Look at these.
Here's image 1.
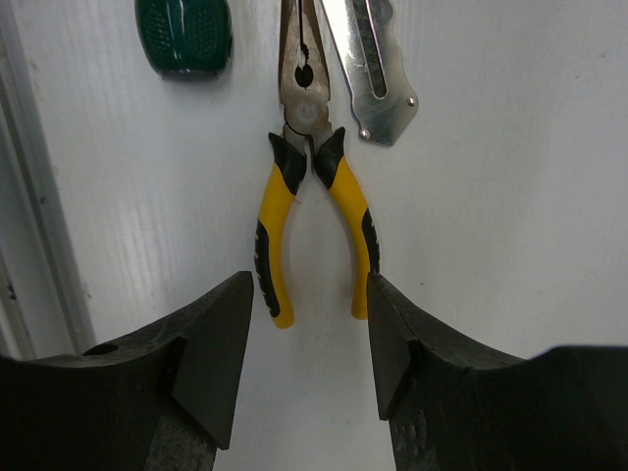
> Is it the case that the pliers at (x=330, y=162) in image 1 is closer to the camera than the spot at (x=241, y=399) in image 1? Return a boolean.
true
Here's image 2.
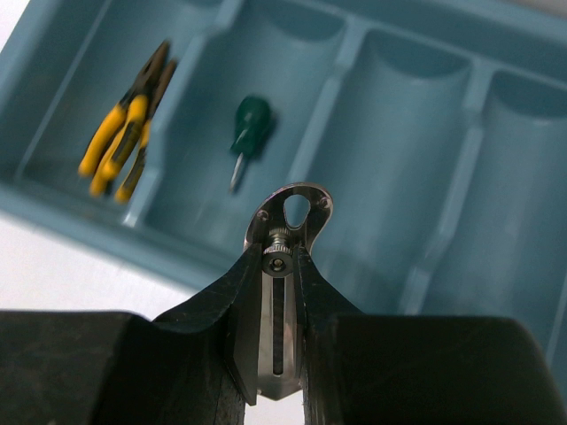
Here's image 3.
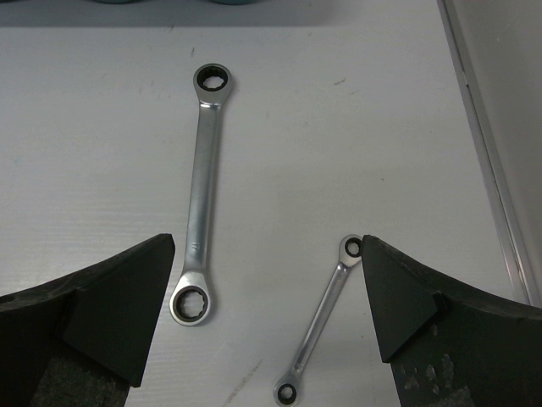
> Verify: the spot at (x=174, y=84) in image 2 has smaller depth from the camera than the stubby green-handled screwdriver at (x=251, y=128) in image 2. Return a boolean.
true
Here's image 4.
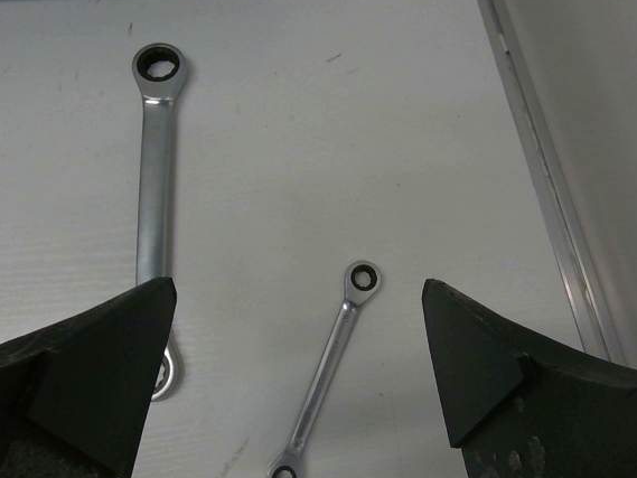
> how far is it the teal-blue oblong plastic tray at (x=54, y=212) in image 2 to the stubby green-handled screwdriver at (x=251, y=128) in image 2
The distance is about 176 millimeters.
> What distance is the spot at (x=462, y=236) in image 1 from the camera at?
203 millimeters, roughly.
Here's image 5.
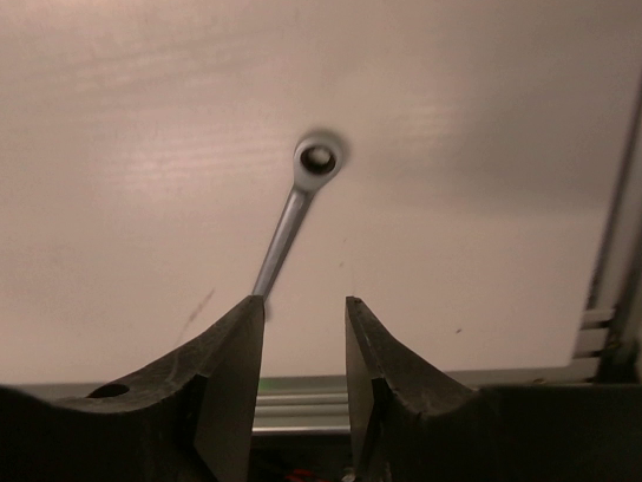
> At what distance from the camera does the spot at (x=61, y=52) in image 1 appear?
That's 158 millimeters.
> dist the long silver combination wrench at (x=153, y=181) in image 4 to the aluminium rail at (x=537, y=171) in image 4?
It's about 264 millimeters.
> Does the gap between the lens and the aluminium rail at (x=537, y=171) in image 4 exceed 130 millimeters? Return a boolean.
true
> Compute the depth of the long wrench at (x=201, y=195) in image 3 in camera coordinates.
279 millimeters or so.
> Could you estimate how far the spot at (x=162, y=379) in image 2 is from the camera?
Around 42 millimeters.
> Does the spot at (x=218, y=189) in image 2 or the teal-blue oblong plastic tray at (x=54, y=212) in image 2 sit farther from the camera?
the spot at (x=218, y=189) in image 2
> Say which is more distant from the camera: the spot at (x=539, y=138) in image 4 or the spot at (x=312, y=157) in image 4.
It's the spot at (x=539, y=138) in image 4.
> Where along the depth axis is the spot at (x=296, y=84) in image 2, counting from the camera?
The spot at (x=296, y=84) in image 2 sits about 354 millimeters away.
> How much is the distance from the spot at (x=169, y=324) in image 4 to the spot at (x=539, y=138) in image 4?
Estimated: 330 millimeters.
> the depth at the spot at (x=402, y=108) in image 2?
About 347 millimeters from the camera.
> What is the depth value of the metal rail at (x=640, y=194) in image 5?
About 220 millimeters.
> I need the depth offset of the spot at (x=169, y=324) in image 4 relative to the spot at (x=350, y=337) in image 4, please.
-119 millimeters.
